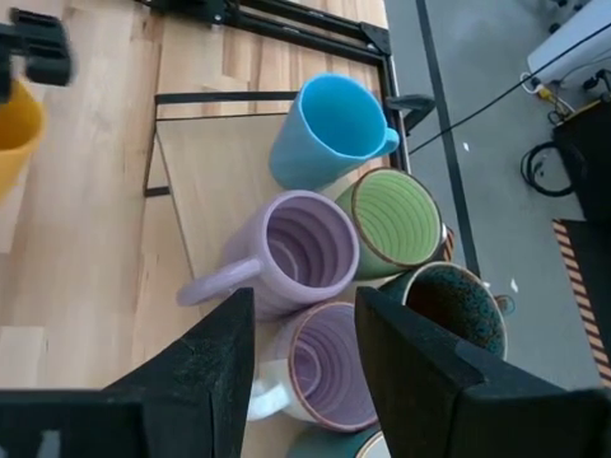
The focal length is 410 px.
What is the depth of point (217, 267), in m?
0.382
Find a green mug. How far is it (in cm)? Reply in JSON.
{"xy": [388, 204], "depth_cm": 35.4}
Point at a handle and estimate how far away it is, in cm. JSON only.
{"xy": [215, 284], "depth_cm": 28.5}
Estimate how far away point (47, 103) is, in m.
0.524
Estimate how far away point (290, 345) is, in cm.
27.6
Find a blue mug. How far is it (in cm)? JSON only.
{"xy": [320, 153], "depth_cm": 35.9}
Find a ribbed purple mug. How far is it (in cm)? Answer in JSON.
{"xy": [320, 393], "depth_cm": 35.2}
